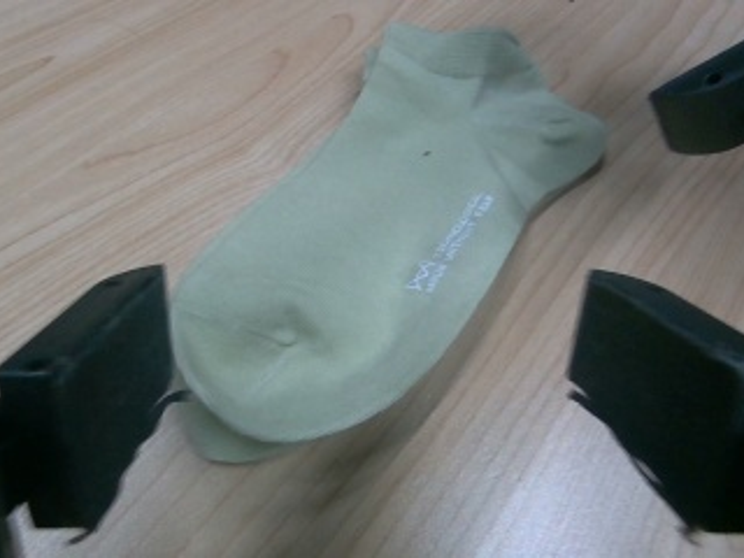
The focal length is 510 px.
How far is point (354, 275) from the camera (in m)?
0.158
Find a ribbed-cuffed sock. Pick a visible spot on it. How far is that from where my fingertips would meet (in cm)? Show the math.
Where the fingertips would meet: at (368, 312), depth ~ 11.4 cm
Ribbed-cuffed sock: at (356, 266), depth ~ 16.0 cm
Forward = object depth - fingertip depth = 16.0 - 11.4 = 4.6 cm
Right of the fingertips ~ 0.0 cm
Down from the fingertips ~ -1.2 cm
Total distance = sqrt(forward**2 + right**2 + down**2) = sqrt(4.6**2 + 0.0**2 + (-1.2)**2) = 4.8 cm
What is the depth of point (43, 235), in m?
0.163
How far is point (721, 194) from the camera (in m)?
0.202
